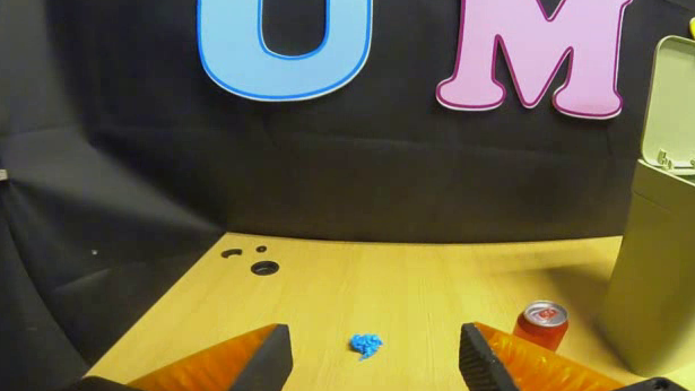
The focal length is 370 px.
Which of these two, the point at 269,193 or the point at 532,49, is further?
the point at 269,193

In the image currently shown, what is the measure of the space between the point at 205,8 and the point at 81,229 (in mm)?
551

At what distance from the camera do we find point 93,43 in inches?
20.52

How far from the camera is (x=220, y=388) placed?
0.10 metres

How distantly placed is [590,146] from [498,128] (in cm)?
19.8

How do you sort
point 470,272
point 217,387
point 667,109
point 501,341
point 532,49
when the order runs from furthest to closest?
point 470,272 > point 532,49 > point 667,109 > point 501,341 > point 217,387

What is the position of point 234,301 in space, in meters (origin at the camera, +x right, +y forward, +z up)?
(-0.186, 0.552, -0.198)

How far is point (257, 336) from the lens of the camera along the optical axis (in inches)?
5.67

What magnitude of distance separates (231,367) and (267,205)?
59.2cm

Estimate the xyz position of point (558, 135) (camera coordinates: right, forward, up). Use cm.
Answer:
(37.9, 56.3, 11.9)

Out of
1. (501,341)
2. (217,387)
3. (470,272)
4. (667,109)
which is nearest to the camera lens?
(217,387)

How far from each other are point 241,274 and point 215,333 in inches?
6.85

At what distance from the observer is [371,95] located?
1.858 ft

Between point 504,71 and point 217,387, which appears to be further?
point 504,71

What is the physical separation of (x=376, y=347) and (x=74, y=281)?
0.65 metres

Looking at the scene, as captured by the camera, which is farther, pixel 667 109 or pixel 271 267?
pixel 271 267

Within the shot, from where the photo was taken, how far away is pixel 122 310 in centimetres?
62.7

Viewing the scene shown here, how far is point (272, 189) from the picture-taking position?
0.67m

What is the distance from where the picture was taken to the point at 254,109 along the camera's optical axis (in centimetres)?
58.5

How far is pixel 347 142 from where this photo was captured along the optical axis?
610 millimetres

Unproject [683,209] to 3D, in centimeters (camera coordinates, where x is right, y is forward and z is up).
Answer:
(35.0, 25.8, -2.7)

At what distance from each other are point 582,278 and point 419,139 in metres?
0.43

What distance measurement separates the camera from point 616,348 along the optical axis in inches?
14.53
